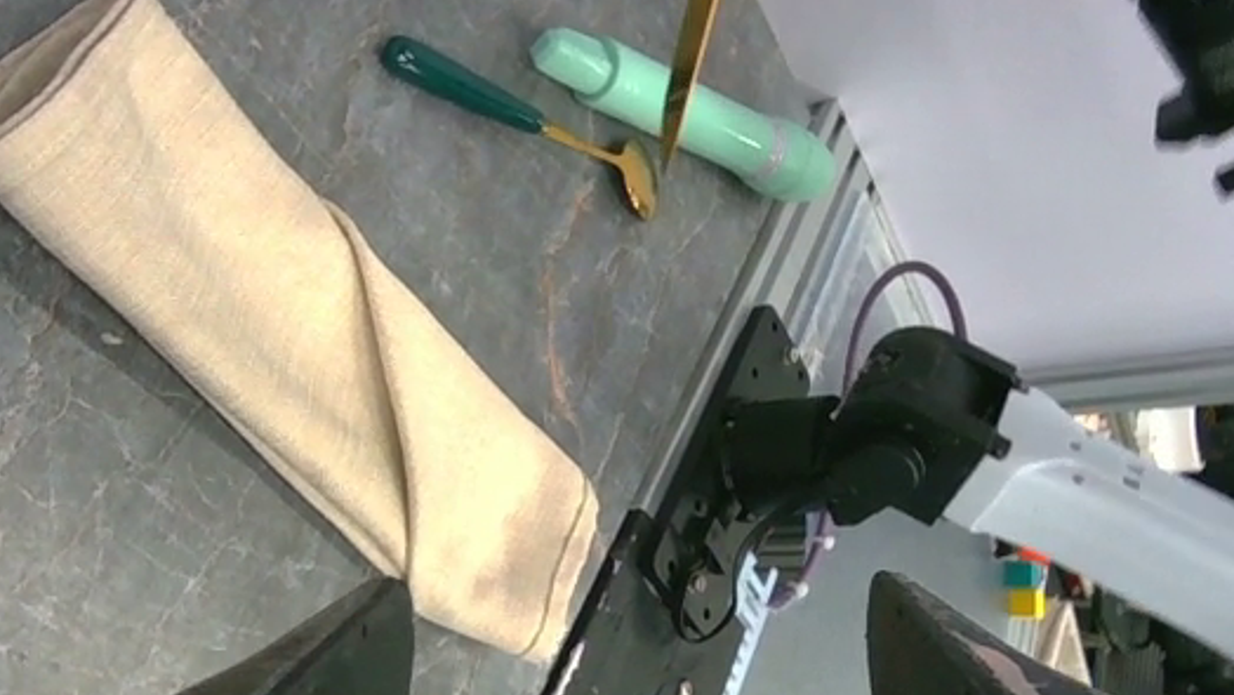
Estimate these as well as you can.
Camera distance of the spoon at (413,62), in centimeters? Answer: 39.2 cm.
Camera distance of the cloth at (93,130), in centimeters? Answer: 26.2 cm.
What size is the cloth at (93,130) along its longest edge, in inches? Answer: 10.2 in.
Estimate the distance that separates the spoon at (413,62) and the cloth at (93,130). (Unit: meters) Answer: 0.156 m.
